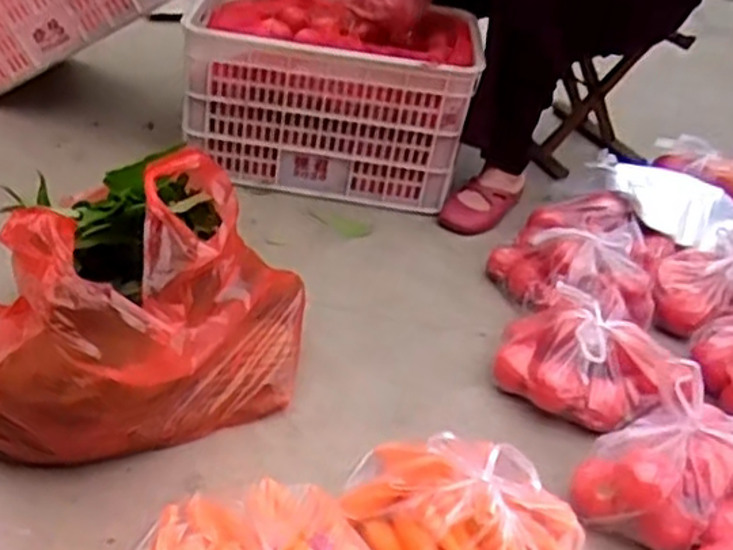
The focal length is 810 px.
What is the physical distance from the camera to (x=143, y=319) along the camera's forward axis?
77.6 centimetres

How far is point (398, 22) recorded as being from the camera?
1.360 meters

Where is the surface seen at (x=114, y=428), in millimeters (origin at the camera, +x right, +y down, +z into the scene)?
(-276, 168, 877)

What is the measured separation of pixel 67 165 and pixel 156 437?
75.4cm

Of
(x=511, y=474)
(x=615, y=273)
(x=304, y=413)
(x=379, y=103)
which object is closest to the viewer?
(x=511, y=474)

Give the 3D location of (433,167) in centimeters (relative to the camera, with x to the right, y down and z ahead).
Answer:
(11.5, -18.6, 141.9)

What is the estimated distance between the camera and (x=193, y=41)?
1351 mm

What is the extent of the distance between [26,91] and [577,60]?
1.092m

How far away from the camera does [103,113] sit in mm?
1662

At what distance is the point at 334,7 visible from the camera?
58.67 inches

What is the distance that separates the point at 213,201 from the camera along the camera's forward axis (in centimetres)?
104.6

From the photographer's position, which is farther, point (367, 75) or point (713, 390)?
point (367, 75)

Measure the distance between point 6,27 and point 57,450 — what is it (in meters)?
0.967

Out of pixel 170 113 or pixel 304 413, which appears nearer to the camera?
pixel 304 413

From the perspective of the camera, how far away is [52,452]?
34.66 inches

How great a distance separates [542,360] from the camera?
43.76 inches

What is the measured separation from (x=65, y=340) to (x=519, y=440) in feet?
2.037

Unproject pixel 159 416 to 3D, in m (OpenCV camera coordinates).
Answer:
(-0.241, 0.165, 0.936)

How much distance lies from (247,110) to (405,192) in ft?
1.028

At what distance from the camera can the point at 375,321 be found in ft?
4.063

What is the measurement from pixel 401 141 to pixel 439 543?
73.5cm

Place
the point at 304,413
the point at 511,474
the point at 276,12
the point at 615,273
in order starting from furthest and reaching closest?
the point at 276,12
the point at 615,273
the point at 304,413
the point at 511,474

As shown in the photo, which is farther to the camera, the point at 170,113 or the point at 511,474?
the point at 170,113
